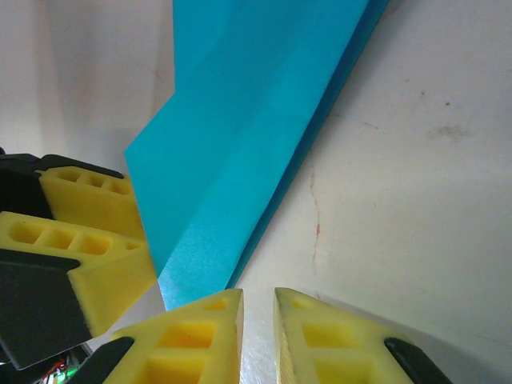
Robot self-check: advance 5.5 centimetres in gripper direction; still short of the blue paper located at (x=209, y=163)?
no

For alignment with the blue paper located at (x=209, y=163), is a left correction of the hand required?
yes

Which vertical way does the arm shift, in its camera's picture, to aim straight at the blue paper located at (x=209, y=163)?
Up in the wrist-cam view.

